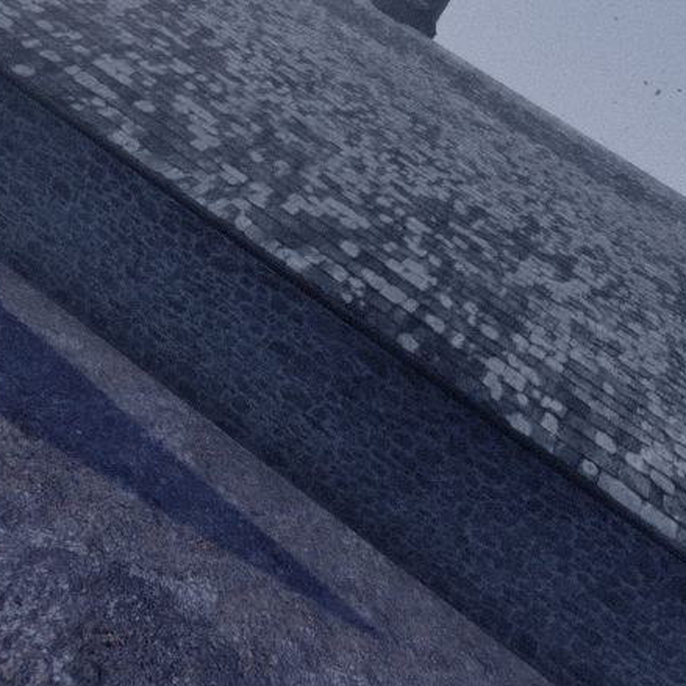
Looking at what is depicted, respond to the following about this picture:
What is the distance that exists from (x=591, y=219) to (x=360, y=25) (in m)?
7.99

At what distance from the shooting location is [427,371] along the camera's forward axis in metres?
7.37

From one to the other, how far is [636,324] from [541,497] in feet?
13.2

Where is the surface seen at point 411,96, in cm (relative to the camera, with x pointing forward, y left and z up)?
(1173, -168, 597)

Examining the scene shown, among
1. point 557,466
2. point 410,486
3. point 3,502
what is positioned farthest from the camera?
point 410,486

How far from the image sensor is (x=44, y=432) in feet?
20.6

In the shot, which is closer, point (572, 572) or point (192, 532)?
point (192, 532)

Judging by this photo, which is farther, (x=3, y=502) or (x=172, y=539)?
(x=172, y=539)

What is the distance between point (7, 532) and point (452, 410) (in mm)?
5465

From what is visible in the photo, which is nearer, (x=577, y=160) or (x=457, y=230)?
(x=457, y=230)

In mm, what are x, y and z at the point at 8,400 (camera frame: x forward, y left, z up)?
(6383, 3996, -677)

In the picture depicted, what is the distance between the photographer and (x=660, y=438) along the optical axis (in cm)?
769

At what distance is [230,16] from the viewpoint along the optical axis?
37.4 ft

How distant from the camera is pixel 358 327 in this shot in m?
7.58

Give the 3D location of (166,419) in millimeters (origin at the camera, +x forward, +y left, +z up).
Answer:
(7897, 2654, -1145)

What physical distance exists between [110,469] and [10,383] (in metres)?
1.75

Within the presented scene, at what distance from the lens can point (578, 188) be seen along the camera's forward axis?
37.0ft

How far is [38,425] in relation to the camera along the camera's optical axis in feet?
20.7

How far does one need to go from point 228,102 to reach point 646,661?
38.4ft

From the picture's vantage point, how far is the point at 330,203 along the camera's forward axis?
8.78 meters

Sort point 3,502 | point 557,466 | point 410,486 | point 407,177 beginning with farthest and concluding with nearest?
point 407,177 > point 410,486 > point 557,466 > point 3,502

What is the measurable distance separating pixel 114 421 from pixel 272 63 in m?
8.20

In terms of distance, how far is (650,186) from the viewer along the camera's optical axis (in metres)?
11.9
